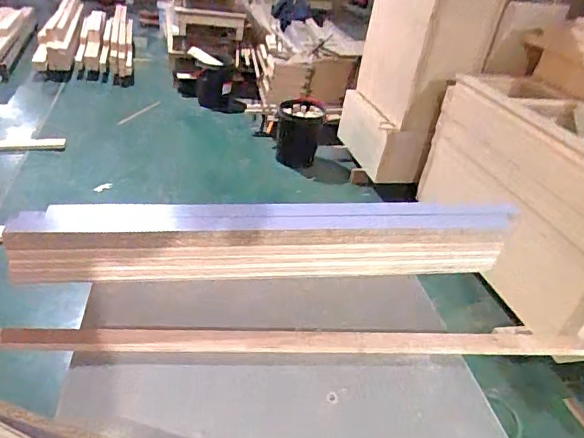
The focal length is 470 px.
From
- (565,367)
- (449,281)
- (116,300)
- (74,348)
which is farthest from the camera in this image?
(449,281)

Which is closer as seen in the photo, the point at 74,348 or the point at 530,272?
the point at 74,348

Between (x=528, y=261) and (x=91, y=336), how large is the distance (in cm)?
184.6

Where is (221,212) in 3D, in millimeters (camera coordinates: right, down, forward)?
(-121, -10, 792)

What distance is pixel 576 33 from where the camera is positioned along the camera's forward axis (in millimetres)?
2409

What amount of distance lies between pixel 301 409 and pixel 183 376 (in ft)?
0.567

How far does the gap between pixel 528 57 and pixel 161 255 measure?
8.150 feet

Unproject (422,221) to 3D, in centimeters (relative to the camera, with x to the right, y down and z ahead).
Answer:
(23.5, 0.6, 87.1)

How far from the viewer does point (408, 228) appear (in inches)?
34.09

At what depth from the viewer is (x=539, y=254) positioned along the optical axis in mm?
1986

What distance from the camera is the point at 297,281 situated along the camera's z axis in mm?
880

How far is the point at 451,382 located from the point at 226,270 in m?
0.404

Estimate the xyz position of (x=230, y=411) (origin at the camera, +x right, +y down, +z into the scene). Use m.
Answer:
(-0.084, 0.261, 0.626)

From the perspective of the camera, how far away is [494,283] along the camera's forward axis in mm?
2130

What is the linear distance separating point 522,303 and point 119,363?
1.851 m

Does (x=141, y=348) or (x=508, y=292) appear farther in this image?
(x=508, y=292)

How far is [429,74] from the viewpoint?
273.8 cm

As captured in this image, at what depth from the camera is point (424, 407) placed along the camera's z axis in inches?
26.68

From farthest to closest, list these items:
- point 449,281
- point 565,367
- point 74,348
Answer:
point 449,281 → point 565,367 → point 74,348

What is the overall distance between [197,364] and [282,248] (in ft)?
0.815

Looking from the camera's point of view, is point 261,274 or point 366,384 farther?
point 261,274

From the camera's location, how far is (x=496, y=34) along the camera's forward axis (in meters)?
2.428

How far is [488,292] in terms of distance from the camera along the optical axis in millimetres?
2173
